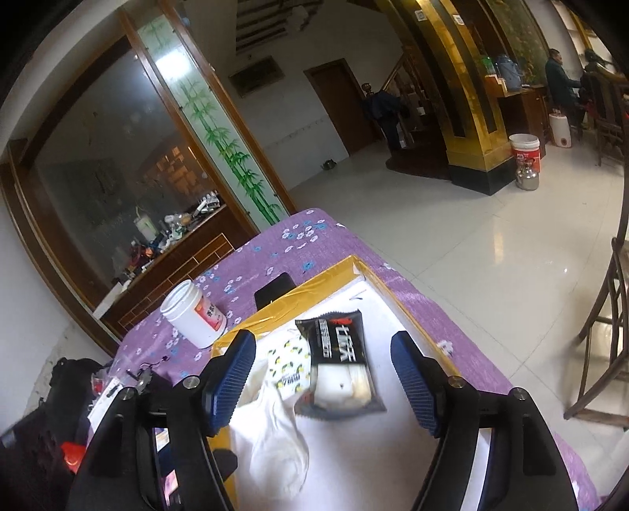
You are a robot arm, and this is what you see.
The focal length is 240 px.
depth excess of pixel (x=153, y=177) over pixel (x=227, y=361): 96.9 centimetres
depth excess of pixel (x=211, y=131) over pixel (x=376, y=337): 82.0 centimetres
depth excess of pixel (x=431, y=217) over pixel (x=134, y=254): 57.6 centimetres
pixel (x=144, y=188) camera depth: 106.6 centimetres
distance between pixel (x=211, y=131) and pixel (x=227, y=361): 136.8 centimetres
